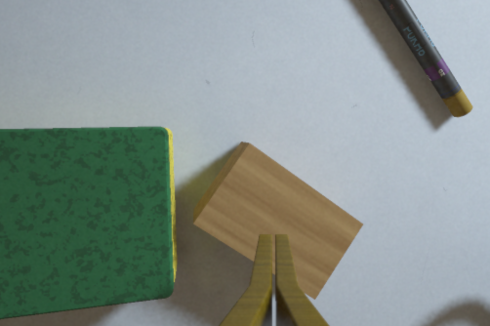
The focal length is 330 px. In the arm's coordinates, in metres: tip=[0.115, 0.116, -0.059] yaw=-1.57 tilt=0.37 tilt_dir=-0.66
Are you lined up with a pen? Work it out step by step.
Pen: at (401, 14)
Where the gripper would land: (262, 236)
Offset right in the image ≈ 0.077 m
Offset up in the image ≈ 0.106 m
Image right, in the arm's axes = (cos(yaw), sin(yaw)) = (cos(-1.57), sin(-1.57)) = (0.001, -1.000)
Image up, in the arm's axes = (-sin(yaw), cos(yaw)) = (1.000, 0.001)
Move = offset right × image right + offset up × image up = 0.077 × (0.001, -1.000) + 0.106 × (1.000, 0.001) = (0.106, -0.077) m
Target = tip + move = (0.115, 0.116) + (0.106, -0.077) = (0.221, 0.039) m
Length of the move = √(0.106² + (-0.077)²) = 0.131 m
Lined up (within 0.02 m)? 0.131 ≥ 0.02, so no
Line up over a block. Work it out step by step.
Block: at (276, 210)
Where the gripper would land: (262, 236)
Offset right in the image ≈ 0.006 m
Offset up in the image ≈ 0.011 m
Image right, in the arm's axes = (cos(yaw), sin(yaw)) = (cos(-1.57), sin(-1.57)) = (0.001, -1.000)
Image up, in the arm's axes = (-sin(yaw), cos(yaw)) = (1.000, 0.001)
Move = offset right × image right + offset up × image up = 0.006 × (0.001, -1.000) + 0.011 × (1.000, 0.001) = (0.011, -0.006) m
Target = tip + move = (0.115, 0.116) + (0.011, -0.006) = (0.126, 0.110) m
Length of the move = √(0.011² + (-0.006)²) = 0.013 m
Lined up before the move (within 0.02 m)? 0.013 < 0.02, so yes
